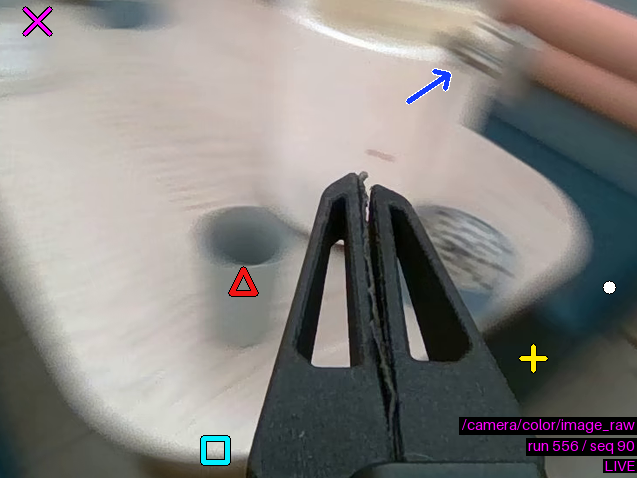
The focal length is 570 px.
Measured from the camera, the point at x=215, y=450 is 453 mm away.
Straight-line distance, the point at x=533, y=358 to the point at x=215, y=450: 832 mm.
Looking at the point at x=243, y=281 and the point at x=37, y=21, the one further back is the point at x=37, y=21.
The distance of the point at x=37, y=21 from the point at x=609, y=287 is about 1208 mm.
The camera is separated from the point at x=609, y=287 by 1112 mm.
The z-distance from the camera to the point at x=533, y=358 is 1116 mm.
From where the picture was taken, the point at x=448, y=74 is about 505 mm away.
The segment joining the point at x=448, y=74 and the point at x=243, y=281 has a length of 258 mm.
